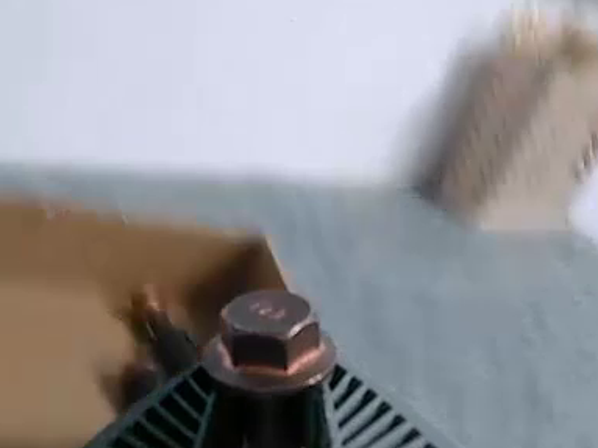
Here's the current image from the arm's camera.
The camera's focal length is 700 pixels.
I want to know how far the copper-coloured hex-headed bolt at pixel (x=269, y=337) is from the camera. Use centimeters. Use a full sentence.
The camera sees the copper-coloured hex-headed bolt at pixel (x=269, y=337) at a depth of 10.8 centimeters.
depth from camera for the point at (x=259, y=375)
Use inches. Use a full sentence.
From the viewpoint of this photo, the point at (x=259, y=375) is 4.3 inches away.
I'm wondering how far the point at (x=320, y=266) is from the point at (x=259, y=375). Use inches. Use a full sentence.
The distance from the point at (x=259, y=375) to the point at (x=320, y=266) is 14.8 inches.
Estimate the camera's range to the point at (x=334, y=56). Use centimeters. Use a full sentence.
Measured from the camera, the point at (x=334, y=56) is 55.7 centimeters away.
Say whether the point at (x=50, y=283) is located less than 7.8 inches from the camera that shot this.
no
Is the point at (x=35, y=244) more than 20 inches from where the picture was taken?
no
